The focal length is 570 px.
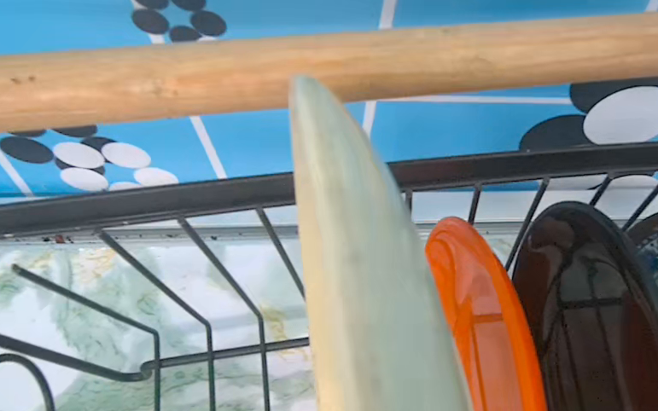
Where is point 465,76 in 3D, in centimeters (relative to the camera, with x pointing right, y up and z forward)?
(4.0, 3.4, 15.9)

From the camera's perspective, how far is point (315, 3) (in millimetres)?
273

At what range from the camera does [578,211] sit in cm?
20.6

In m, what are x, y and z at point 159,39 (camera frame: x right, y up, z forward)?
(-0.074, 0.071, 0.300)

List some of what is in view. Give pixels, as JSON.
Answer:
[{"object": "black plate", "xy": [597, 396]}, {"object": "orange plate", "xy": [490, 371]}]

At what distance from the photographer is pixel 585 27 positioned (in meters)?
0.157

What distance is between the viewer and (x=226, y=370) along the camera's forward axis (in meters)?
0.328

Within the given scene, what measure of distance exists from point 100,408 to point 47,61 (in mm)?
214

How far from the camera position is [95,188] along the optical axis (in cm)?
41.8

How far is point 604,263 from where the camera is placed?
0.655 ft

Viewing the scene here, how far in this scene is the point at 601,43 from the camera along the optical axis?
0.155m

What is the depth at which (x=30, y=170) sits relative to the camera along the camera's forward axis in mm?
402
